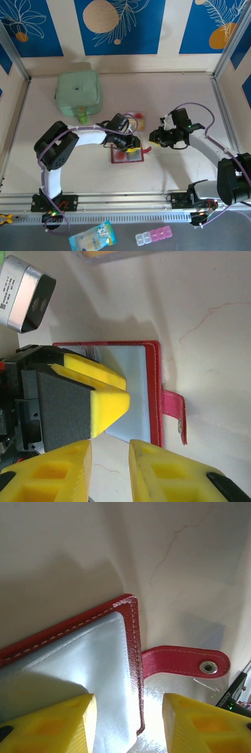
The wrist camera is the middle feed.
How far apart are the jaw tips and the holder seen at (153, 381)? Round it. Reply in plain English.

Measured from the fingertips, the holder seen at (153, 381) is 8 cm away.

